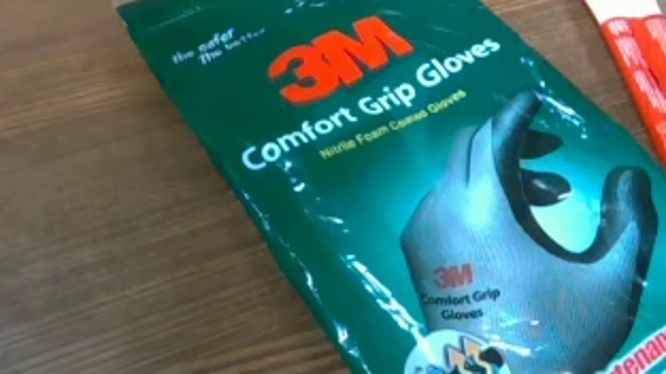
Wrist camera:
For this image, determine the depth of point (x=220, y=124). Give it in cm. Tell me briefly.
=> Roughly 25.9 centimetres from the viewpoint.
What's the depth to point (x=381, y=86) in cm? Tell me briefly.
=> Estimated at 26.8 centimetres.
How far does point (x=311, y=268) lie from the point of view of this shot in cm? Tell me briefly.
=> It's roughly 22.5 centimetres from the lens.
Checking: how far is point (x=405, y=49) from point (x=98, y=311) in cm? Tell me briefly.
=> Straight line: 15.2 centimetres.
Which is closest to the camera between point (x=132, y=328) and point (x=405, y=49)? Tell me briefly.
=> Point (x=132, y=328) is closest.
